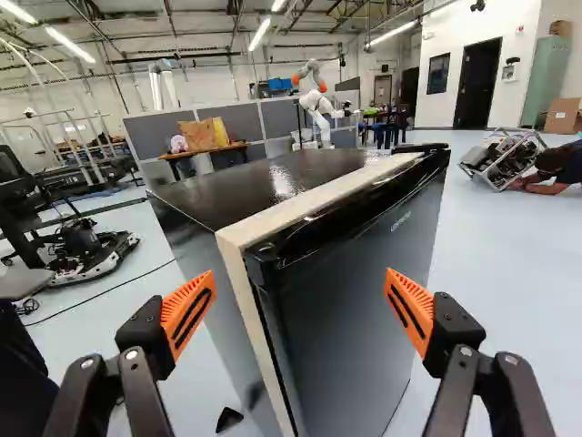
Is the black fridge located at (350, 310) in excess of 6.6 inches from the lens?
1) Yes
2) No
1
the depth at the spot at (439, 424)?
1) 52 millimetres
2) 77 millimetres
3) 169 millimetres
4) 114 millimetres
2
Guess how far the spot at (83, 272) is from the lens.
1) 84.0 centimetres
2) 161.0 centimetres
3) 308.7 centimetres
2
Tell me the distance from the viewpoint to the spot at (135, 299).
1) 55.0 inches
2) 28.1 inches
1
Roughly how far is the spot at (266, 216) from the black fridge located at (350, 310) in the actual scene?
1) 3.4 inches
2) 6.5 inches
2
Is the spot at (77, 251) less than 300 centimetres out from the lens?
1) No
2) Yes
2
